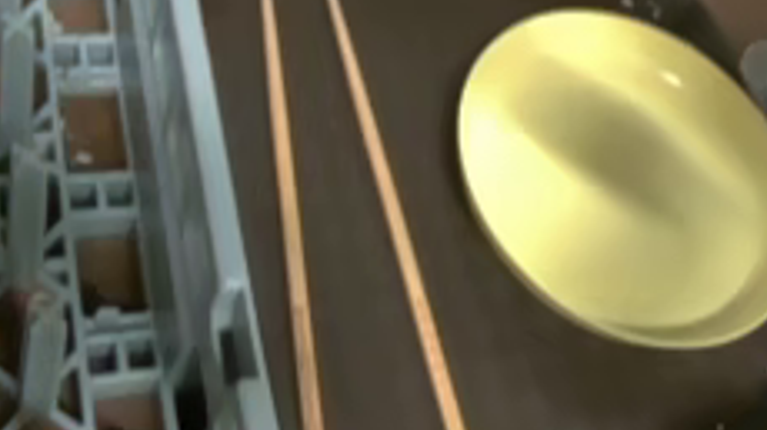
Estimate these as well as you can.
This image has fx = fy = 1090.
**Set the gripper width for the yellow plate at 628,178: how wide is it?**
0.186 meters

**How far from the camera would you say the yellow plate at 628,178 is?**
0.539 meters

